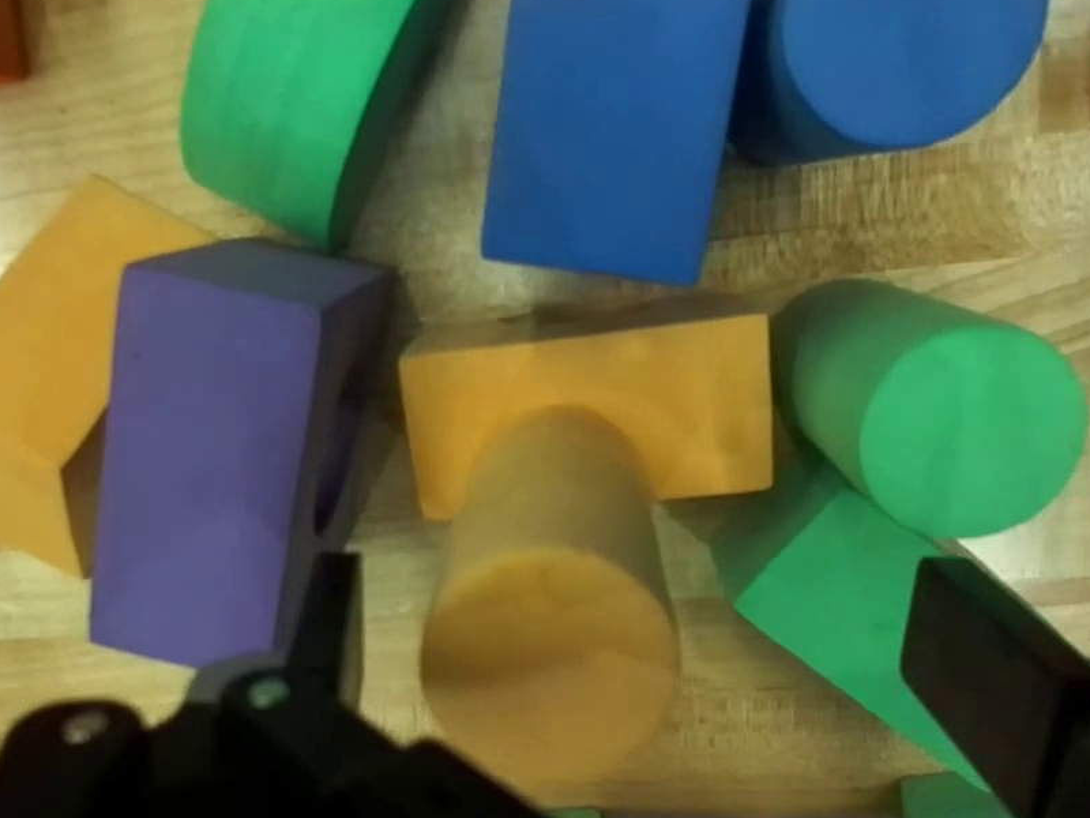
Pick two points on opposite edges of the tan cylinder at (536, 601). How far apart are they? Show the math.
True size ≈ 3.5 cm
Endpoints: (427, 622), (663, 577)
Size in pixels = √((663 - 427)² + (622 - 577)²) = 240 px
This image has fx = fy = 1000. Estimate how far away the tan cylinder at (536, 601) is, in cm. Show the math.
Distance = focal length × true size / size in pixels = 1000 × 3.5 / 240 = 14.6 cm
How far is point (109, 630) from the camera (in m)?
0.19
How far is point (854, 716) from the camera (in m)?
0.26
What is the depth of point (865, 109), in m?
0.15
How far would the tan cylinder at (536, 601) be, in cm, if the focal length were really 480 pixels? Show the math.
Distance = focal length × true size / size in pixels = 480 × 3.5 / 240 = 7.0 cm
